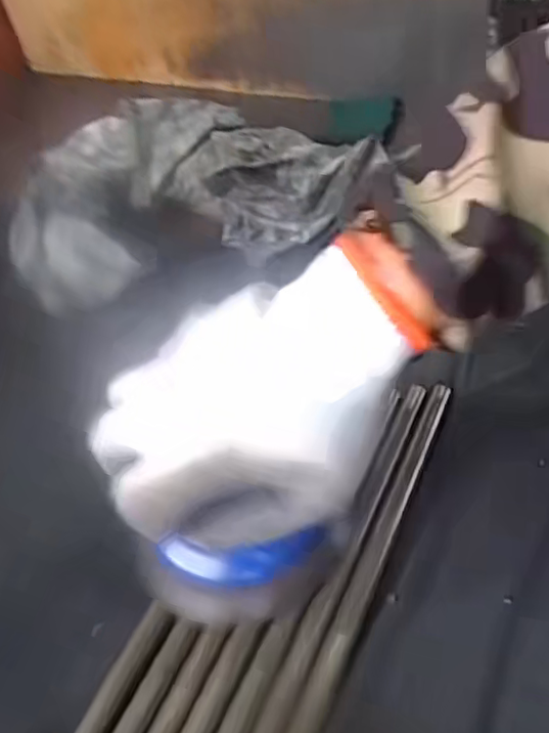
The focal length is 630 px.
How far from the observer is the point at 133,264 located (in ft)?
1.69

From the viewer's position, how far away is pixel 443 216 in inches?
9.68

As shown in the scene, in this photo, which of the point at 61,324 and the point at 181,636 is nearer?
the point at 181,636

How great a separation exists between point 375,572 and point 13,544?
207 mm

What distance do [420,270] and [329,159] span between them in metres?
0.32

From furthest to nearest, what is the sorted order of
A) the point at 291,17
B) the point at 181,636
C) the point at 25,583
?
1. the point at 291,17
2. the point at 25,583
3. the point at 181,636

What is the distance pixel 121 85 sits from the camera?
0.87m

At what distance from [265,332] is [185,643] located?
16.3 cm

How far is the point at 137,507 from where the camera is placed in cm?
25.7

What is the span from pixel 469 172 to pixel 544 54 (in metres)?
0.05

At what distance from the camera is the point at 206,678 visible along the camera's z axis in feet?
0.99

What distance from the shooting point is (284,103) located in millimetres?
757

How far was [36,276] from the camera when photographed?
517mm

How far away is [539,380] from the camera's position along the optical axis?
1.310 ft

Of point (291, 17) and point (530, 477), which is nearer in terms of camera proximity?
point (530, 477)

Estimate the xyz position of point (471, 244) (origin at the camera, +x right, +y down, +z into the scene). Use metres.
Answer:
(0.072, -0.045, 0.231)

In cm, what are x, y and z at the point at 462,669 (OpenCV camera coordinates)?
(8.6, 13.9, 28.6)

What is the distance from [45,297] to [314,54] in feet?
1.49

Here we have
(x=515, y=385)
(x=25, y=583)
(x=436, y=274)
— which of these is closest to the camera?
(x=436, y=274)

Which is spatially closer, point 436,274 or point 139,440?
point 436,274

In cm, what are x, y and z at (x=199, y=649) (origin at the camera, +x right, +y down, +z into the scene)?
(-3.7, 14.1, 31.2)

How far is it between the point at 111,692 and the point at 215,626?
5.6 centimetres

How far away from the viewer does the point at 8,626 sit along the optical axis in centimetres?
34.3
